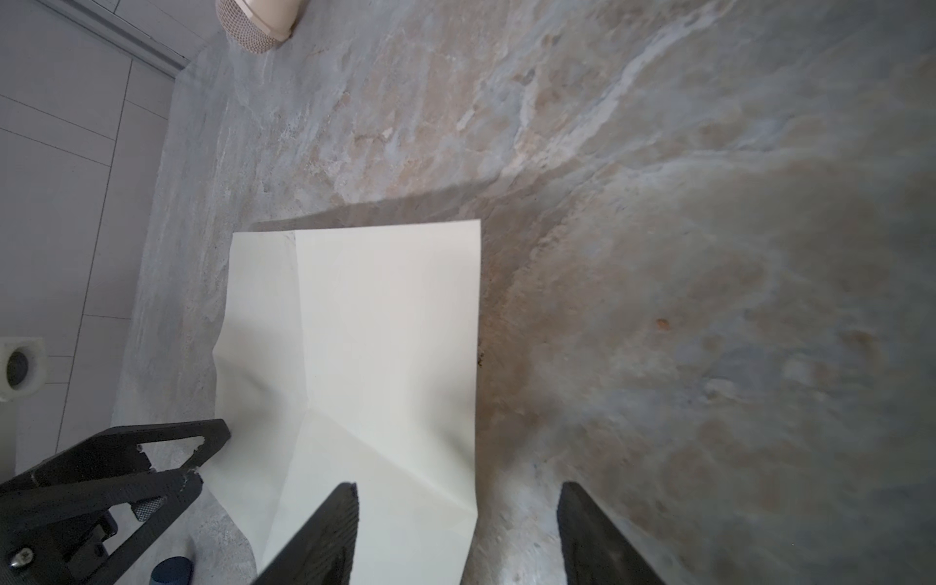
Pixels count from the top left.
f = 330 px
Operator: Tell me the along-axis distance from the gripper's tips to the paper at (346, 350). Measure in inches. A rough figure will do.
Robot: 4
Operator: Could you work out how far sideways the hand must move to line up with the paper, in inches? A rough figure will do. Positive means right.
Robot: -2
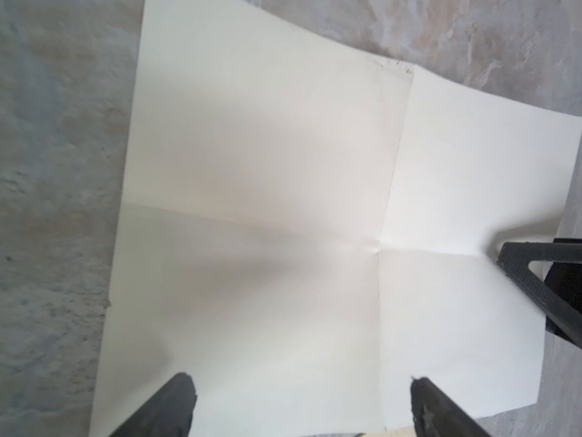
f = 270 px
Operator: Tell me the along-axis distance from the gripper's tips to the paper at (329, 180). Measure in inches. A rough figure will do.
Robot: 3
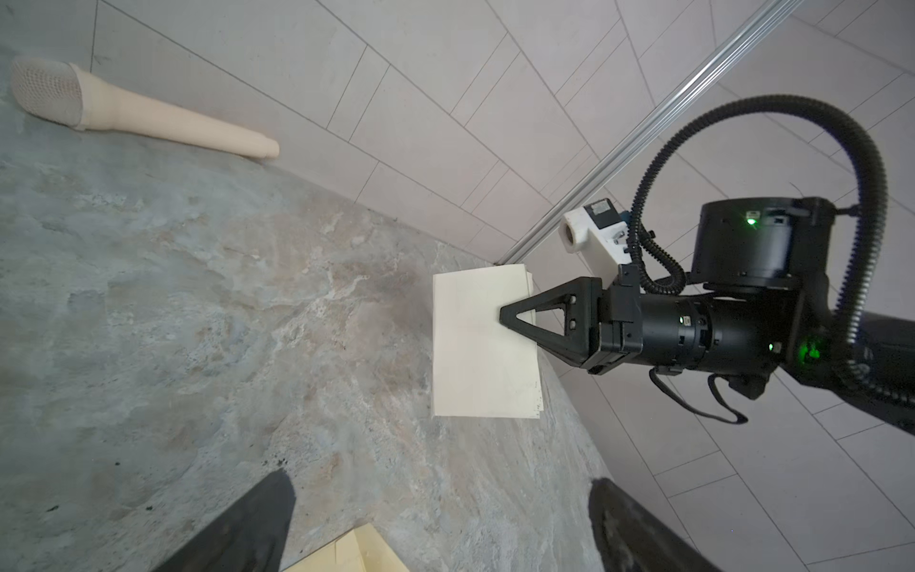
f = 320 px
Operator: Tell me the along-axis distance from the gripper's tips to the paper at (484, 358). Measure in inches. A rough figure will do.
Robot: 7
